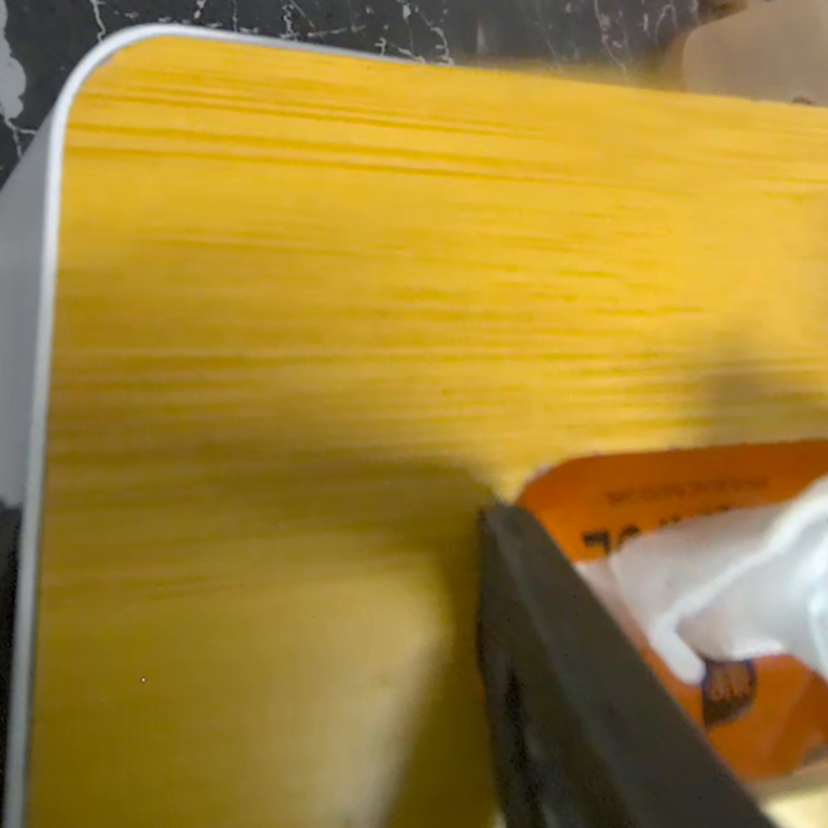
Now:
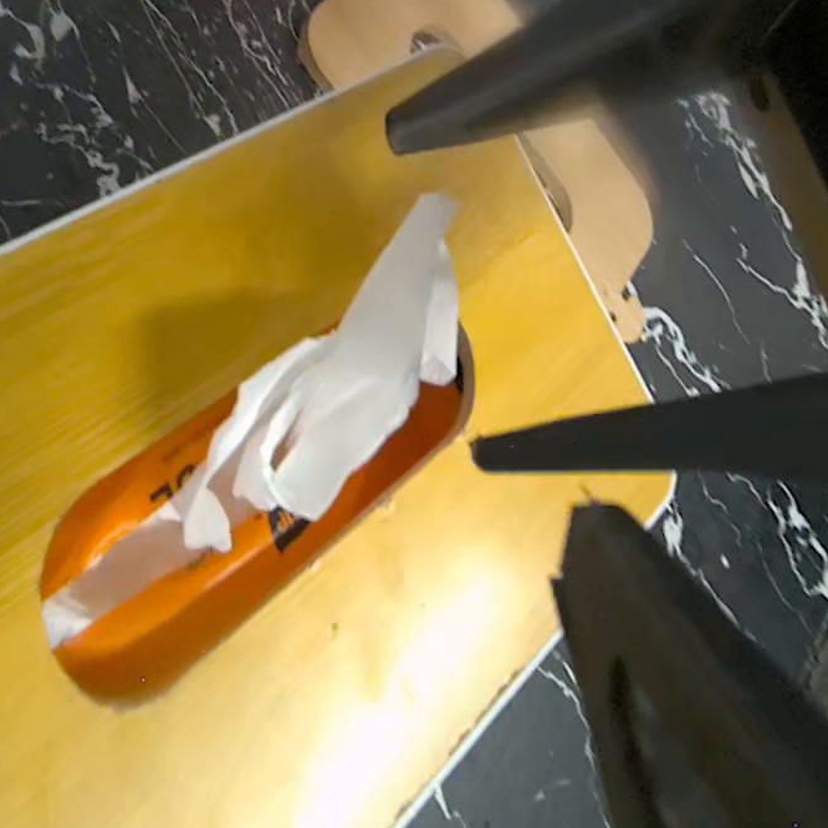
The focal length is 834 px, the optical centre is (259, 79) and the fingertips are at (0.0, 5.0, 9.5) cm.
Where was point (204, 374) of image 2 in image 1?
[747, 396]
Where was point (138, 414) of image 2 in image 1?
[655, 394]
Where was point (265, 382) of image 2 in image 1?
out of view
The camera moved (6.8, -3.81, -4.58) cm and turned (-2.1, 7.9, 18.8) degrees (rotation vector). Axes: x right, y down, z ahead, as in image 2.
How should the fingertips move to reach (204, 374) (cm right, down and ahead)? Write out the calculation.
Match in image 1: (747, 396)
Lens distortion: small
Corrected for the turn = (747, 396) rotated by (2.1, -7.9, -18.8) degrees = (664, 199)
Disparity in x = 664 - 204 = 460 px
Pixels from centre = 664 - 259 = 405 px
Depth = (focal length · move right - pixels from centre · move ahead) / disparity = (834 · 6.8 - 405 · (-4.58)) / 460 = (5671.2 - (-1854.9)) / 460 = 7526.1 / 460 = 16.4 cm
Right of the camera ≈ -1.1 cm
Down from the camera ≈ 5.4 cm
From the fingertips = (right, down, depth) - fingertips = (-1.1, 5.4, 16.4) - (0.0, 5.0, 9.5) = (-1.1, 0.4, 6.9) cm
Between the fingers? no
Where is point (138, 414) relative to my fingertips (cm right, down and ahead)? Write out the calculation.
Match in image 1: (655, 394)
Lens distortion: small
Corrected for the turn = (655, 394) rotated by (2.1, -7.9, -18.8) degrees = (589, 227)
Disparity in x = 589 - 138 = 451 px
Pixels from centre = 589 - 259 = 330 px
Depth = (focal length · move right - pixels from centre · move ahead) / disparity = (834 · 6.8 - 330 · (-4.58)) / 451 = (5671.2 - (-1511.4)) / 451 = 7182.6 / 451 = 15.9 cm
Right of the camera ≈ -2.3 cm
Down from the camera ≈ 6.0 cm
From the fingertips = (right, down, depth) - fingertips = (-2.3, 6.0, 15.9) - (0.0, 5.0, 9.5) = (-2.3, 1.0, 6.4) cm
Between the fingers? no
